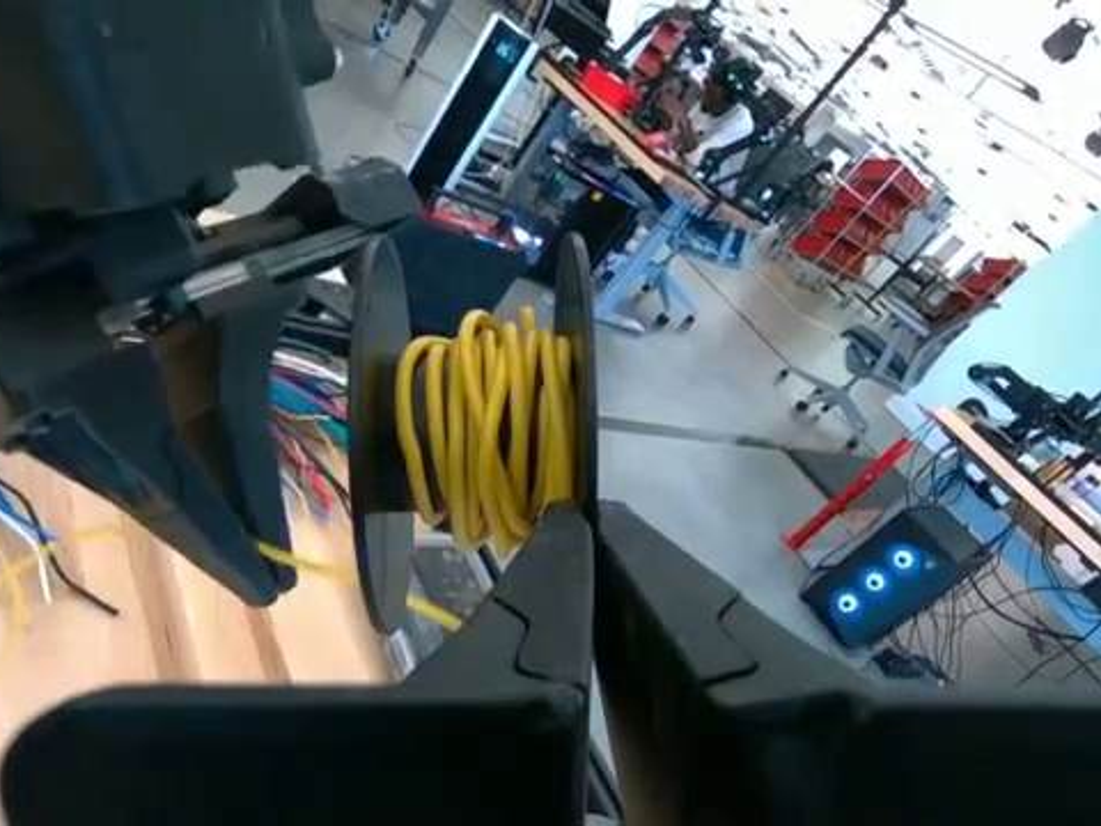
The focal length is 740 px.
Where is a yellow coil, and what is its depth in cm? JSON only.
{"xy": [498, 370], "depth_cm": 12.5}
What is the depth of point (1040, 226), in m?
4.095
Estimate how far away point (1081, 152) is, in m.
3.961
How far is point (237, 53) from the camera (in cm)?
13.6
